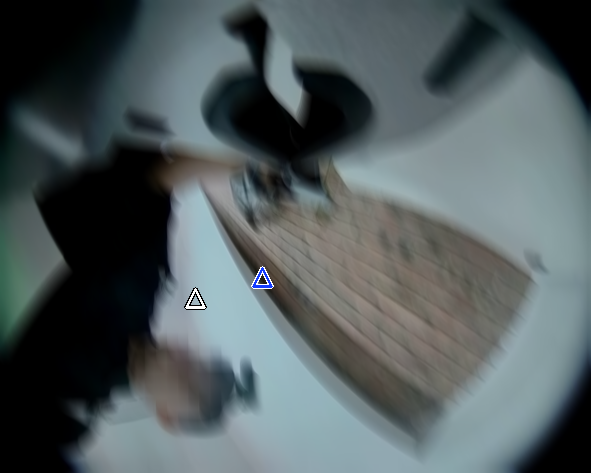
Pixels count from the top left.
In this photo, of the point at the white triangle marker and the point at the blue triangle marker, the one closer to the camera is the point at the blue triangle marker.
